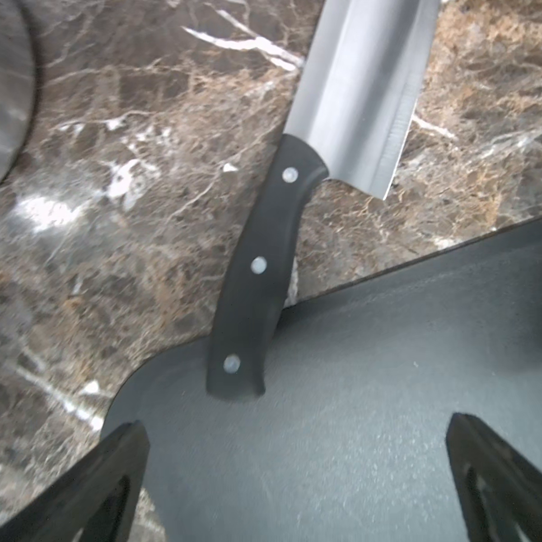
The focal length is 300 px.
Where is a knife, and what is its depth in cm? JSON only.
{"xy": [354, 102], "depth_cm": 16.8}
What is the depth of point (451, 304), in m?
0.165
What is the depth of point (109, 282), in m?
0.179
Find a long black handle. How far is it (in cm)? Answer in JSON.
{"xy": [252, 298], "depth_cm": 15.6}
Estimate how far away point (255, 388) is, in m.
0.167
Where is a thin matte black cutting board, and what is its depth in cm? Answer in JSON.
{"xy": [520, 330], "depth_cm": 16.3}
